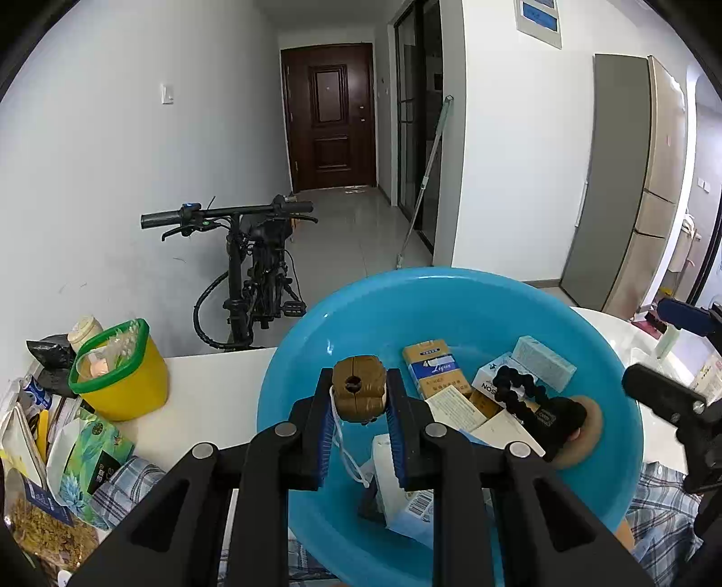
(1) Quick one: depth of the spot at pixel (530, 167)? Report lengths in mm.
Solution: 1176mm
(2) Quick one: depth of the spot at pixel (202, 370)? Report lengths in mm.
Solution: 336mm
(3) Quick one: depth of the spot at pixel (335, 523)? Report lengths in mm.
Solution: 127mm
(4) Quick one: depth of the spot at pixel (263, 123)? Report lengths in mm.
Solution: 2099mm
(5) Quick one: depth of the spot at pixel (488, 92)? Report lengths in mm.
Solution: 936mm
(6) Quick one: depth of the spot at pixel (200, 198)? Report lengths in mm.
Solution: 1081mm
